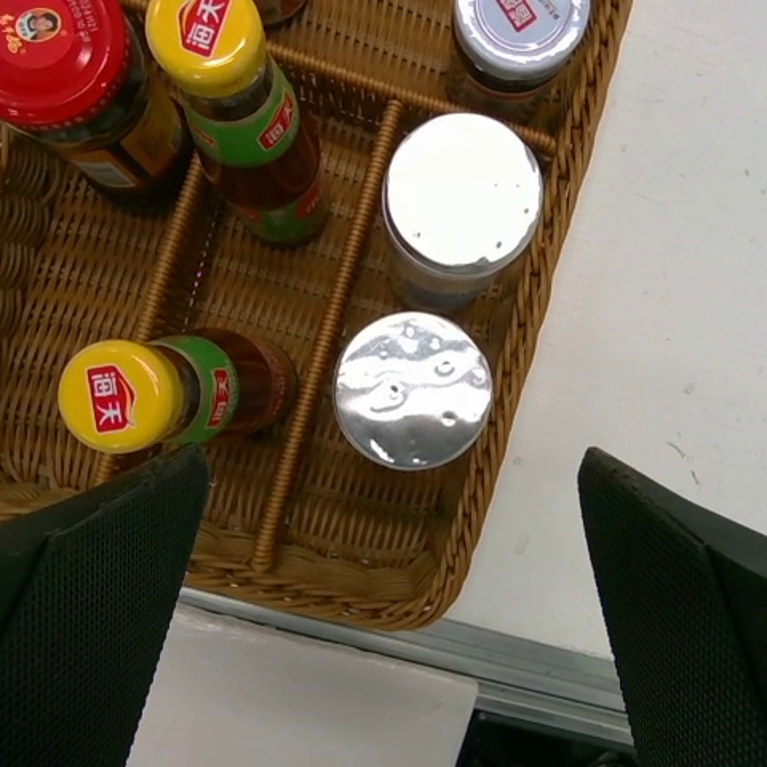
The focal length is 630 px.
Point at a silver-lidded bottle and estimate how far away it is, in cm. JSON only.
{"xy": [413, 390], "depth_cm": 22.3}
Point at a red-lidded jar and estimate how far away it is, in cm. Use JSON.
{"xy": [31, 56], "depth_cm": 22.5}
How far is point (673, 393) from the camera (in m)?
0.40
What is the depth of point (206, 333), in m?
0.26
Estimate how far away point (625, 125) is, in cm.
38.9
